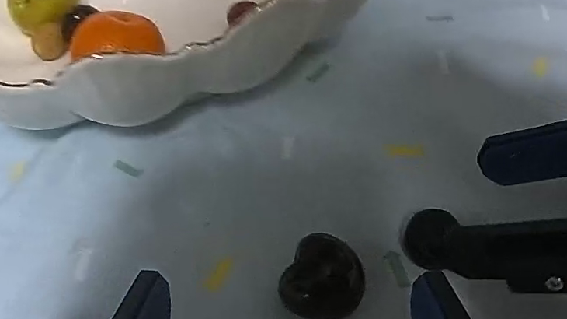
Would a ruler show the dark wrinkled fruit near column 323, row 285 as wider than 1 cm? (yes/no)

yes

